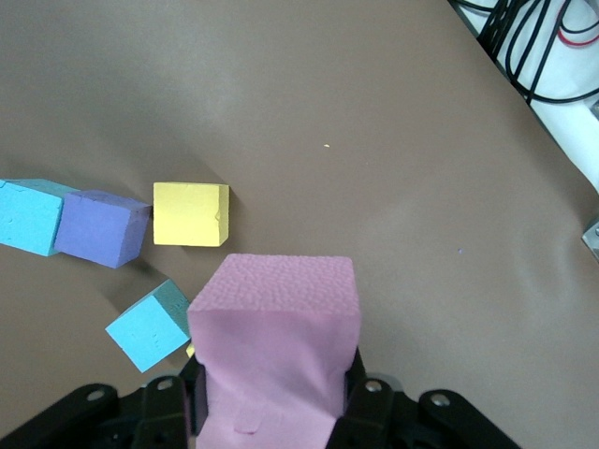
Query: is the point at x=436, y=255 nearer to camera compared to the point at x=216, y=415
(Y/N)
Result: N.
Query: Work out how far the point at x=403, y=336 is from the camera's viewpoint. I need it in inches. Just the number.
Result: 17.1
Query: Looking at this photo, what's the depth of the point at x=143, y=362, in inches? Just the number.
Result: 14.2
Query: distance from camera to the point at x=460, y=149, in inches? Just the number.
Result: 16.0
